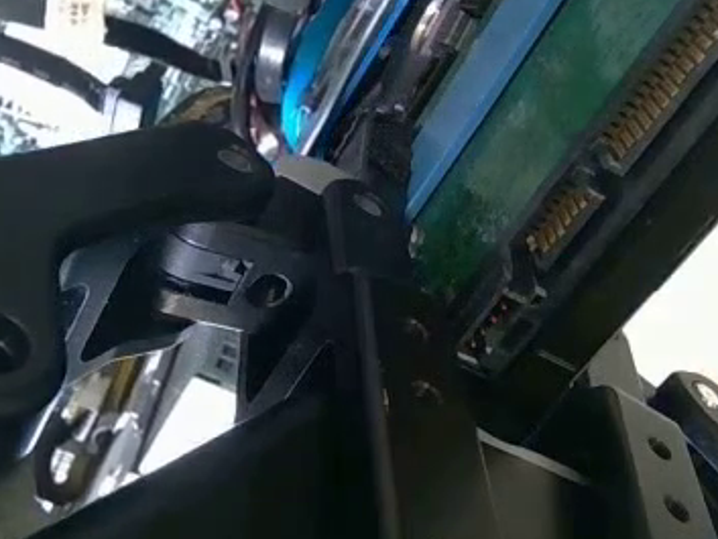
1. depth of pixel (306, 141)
The camera is separated from pixel (306, 141) by 21.4 centimetres.
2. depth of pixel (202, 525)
The camera is separated from pixel (202, 525) by 6.8 centimetres.
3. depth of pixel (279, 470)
The camera is separated from pixel (279, 470) by 7.6 centimetres.
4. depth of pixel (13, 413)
The camera is separated from pixel (13, 413) by 6.4 centimetres.
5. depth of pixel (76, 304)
The camera is separated from pixel (76, 304) by 9.4 centimetres.
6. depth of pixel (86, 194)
The camera is separated from pixel (86, 194) by 8.7 centimetres.
